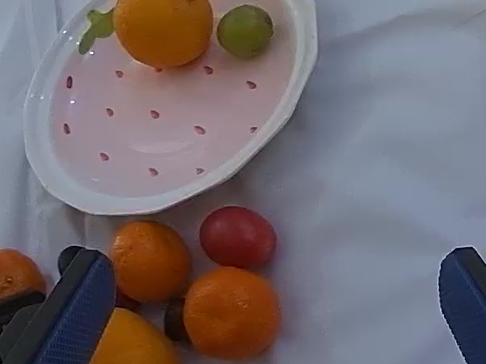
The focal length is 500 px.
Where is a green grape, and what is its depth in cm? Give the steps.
Location: (245, 29)
Edges: (226, 52), (266, 11)
Size in pixels = √((266 − 226)² + (52 − 11)²) = 57 px
Physical size ≈ 3.3 cm
Depth = focal length × physical size / size in pixels = 500 × 3.3 / 57 = 28.9 cm
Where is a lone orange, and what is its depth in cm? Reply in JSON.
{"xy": [6, 276], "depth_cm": 23.9}
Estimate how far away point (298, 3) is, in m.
0.286
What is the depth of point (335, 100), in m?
0.260
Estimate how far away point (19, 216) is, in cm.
28.5
